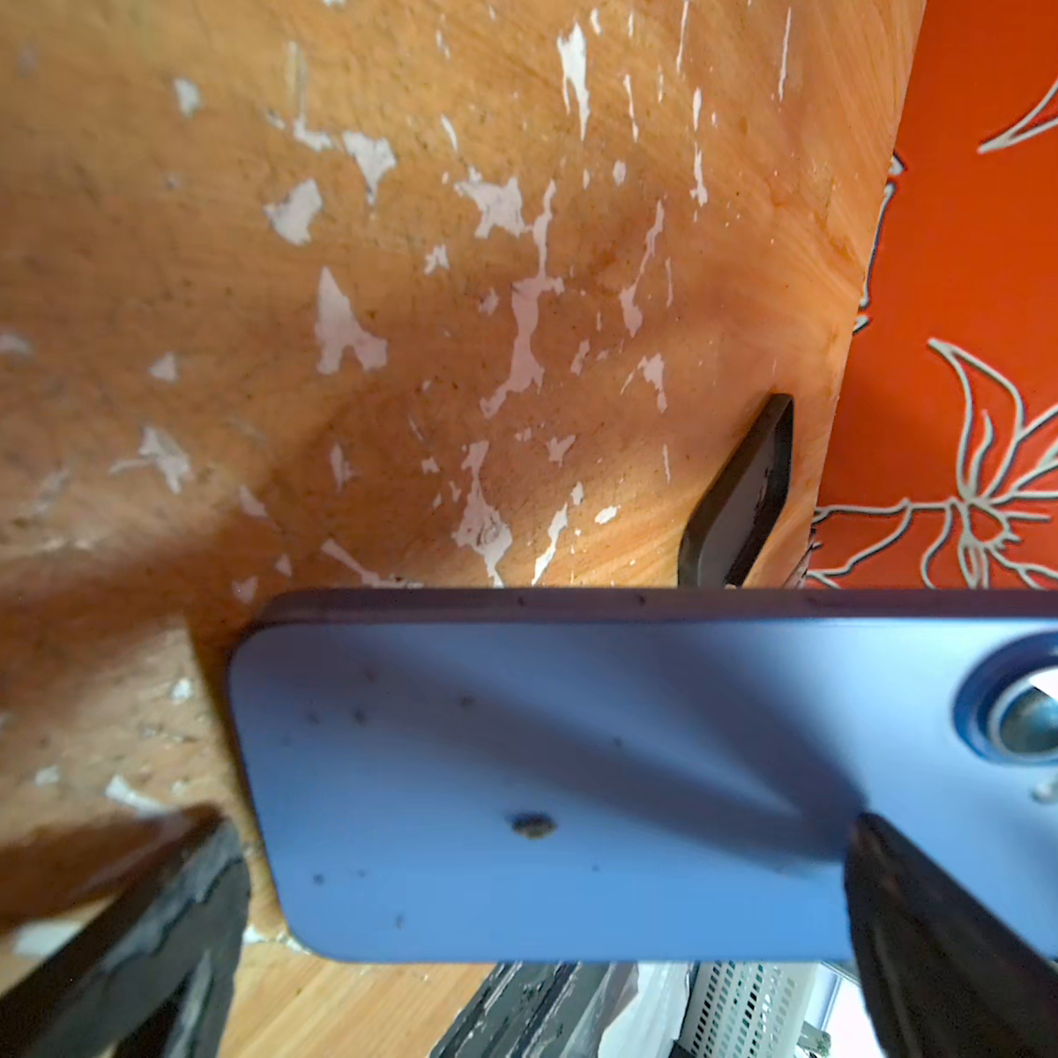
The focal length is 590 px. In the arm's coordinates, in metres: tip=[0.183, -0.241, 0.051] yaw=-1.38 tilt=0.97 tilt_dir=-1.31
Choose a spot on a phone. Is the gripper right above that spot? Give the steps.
Phone: at (557, 773)
Going straight down, the gripper lands at: (527, 851)
Error right in the image ≈ 0.003 m
Error up in the image ≈ 0.014 m
Image right, in the arm's axes = (cos(yaw), sin(yaw)) = (cos(-1.38), sin(-1.38)) = (0.190, -0.982)
Image up, in the arm's axes = (-sin(yaw), cos(yaw)) = (0.982, 0.190)
Move = error right × image right + error up × image up = 0.003 × (0.190, -0.982) + 0.014 × (0.982, 0.190) = (0.014, 0.000) m
New position = tip + move = (0.183, -0.241) + (0.014, 0.000) = (0.197, -0.241) m
Length of the move = √(0.014² + 0.000²) = 0.014 m
Lined up (within 0.02 m)? 0.014 < 0.02, so yes
